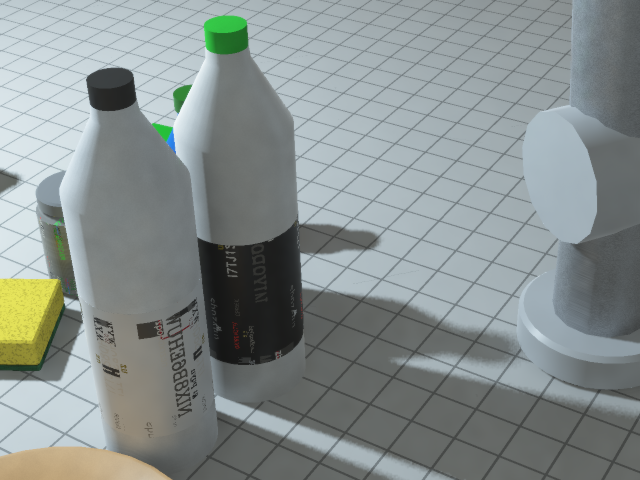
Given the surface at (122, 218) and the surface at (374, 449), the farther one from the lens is the surface at (374, 449).
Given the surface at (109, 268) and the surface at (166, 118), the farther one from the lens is the surface at (166, 118).
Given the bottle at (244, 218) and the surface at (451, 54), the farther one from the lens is the surface at (451, 54).
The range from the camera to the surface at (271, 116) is 0.814 metres.
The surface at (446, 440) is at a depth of 0.892 metres.
